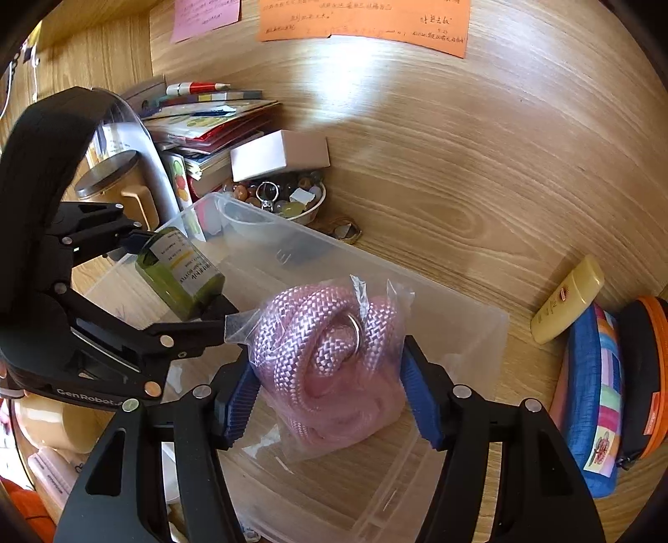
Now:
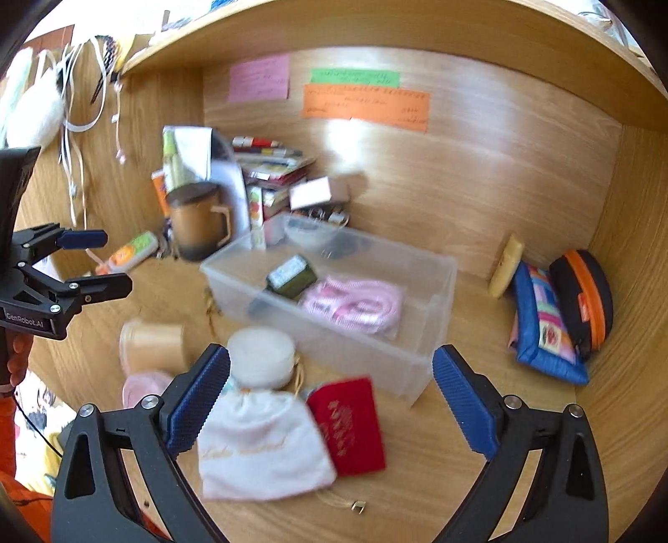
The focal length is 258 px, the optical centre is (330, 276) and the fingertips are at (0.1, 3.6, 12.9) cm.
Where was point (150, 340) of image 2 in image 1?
[35, 414]
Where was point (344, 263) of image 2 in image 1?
[309, 277]
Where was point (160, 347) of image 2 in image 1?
[44, 425]
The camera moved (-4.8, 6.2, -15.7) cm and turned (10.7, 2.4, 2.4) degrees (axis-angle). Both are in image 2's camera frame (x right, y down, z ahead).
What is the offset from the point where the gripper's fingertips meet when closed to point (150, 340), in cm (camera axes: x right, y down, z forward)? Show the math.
Same point in image 1: (35, 414)
Lens distortion: too large to triangulate
Estimated depth ~ 18.9 cm
Right of the camera ~ -16.5 cm
Down from the camera ~ 5.8 cm
From the fingertips = (right, down, depth) - fingertips = (-16.5, 5.8, 18.9) - (0.1, 3.6, 12.9) = (-16.6, 2.2, 6.0) cm
Between the fingers? no
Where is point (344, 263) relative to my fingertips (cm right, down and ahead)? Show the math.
Same point in image 1: (309, 277)
Lens distortion: small
Without the rotation = (309, 277) rotated by (-10.7, -2.4, -2.4) degrees = (299, 327)
Parallax in y = 327 - 263 = 64 px
Pixels from centre = 327 - 276 = 51 px
Depth = (focal length * move down - pixels from centre * move ahead) / parallax = (258 * 6.2 - 51 * (-15.7)) / 64 = (1599.6 - (-800.7)) / 64 = 2400.3 / 64 = 37.5 cm
Right of the camera = (x - centre x) * depth / focal length = (344 - 330) * 37.5 / 258 = 2.0 cm
Down from the camera = (y - centre y) * depth / focal length = (263 - 276) * 37.5 / 258 = -1.9 cm
From the fingertips = (right, down, depth) - fingertips = (2.0, -1.9, 37.5) - (0.1, 3.6, 12.9) = (1.9, -5.5, 24.6) cm
Between the fingers? no
